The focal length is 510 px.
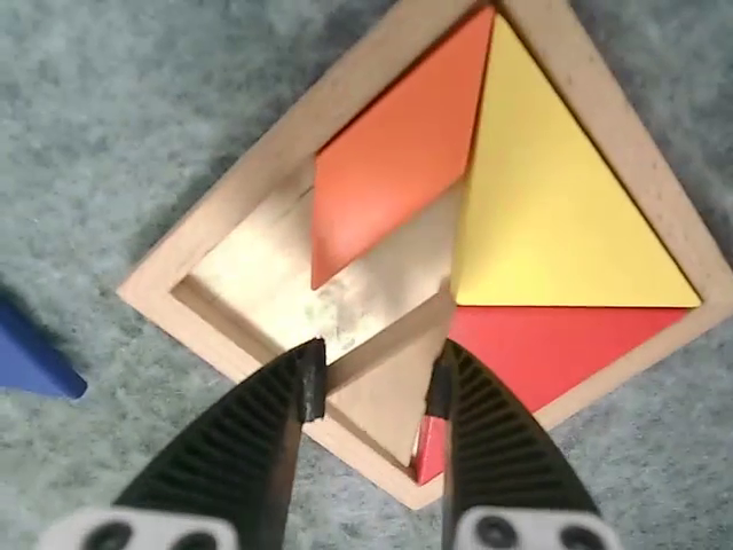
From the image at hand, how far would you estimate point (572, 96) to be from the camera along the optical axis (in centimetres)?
11.3

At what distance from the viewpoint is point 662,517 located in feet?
0.64

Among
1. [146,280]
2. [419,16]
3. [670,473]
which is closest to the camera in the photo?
[419,16]

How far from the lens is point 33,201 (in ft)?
0.42

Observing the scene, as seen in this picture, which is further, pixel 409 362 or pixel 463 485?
pixel 409 362

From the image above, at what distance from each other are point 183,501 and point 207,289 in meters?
0.07

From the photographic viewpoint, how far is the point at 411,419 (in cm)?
15.4

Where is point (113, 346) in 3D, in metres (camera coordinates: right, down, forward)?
(-0.076, 0.021, 0.150)

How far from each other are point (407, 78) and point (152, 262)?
0.07m

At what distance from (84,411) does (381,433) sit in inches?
3.66

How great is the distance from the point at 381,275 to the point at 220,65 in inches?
2.53

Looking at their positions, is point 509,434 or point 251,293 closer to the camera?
point 509,434

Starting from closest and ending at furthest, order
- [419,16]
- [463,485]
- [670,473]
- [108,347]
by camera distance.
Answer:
[463,485] → [419,16] → [108,347] → [670,473]

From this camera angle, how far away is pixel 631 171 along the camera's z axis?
121mm

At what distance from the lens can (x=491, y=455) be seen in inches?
3.57

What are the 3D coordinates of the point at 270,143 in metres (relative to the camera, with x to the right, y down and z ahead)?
(-0.024, -0.030, 0.117)

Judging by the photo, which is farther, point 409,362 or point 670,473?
point 670,473

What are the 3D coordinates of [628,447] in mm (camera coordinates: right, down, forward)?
(86, 58, 176)

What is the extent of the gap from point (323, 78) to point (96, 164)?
0.198 ft

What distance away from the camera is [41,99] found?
4.65 inches

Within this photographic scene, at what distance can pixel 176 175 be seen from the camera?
12.8 cm

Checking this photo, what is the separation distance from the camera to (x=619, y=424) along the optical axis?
0.17m

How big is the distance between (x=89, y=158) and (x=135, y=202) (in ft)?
0.05
